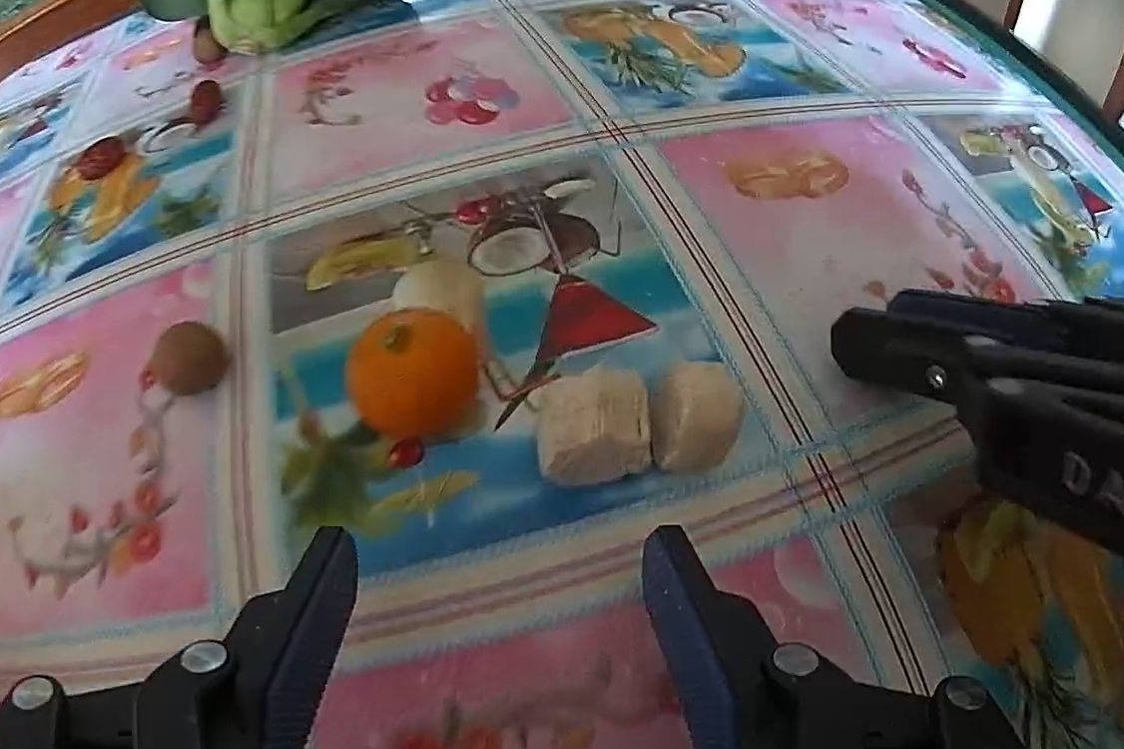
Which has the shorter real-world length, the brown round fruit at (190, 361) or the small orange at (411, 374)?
The brown round fruit.
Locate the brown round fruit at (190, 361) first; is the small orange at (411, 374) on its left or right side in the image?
Right.
